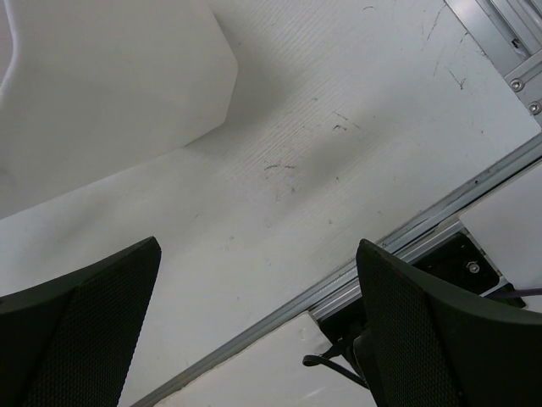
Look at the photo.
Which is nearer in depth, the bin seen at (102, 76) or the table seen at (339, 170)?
bin
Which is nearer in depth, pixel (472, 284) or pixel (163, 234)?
pixel (472, 284)
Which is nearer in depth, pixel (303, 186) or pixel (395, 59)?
pixel (395, 59)
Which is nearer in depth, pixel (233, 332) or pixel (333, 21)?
pixel (333, 21)
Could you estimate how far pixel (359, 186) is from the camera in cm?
36.4
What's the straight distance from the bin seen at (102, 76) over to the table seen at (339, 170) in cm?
27.3
